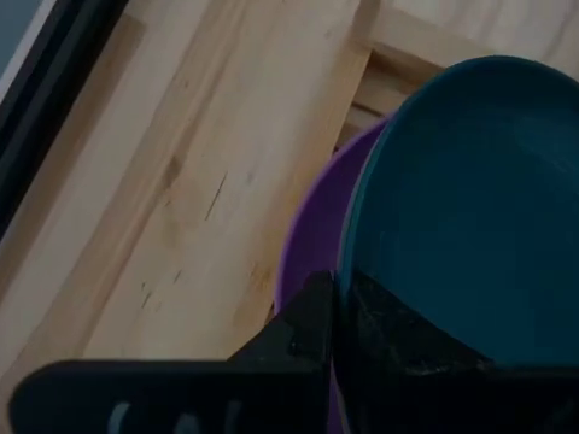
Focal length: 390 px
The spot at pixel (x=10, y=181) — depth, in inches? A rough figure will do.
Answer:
8 inches
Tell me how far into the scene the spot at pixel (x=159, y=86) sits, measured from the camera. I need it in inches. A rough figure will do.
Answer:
9 inches
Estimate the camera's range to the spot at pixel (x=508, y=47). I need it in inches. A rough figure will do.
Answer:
8 inches
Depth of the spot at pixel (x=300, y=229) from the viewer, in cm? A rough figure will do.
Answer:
17 centimeters
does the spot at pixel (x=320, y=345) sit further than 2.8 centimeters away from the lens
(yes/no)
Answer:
yes
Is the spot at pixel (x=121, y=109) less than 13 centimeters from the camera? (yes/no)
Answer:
no
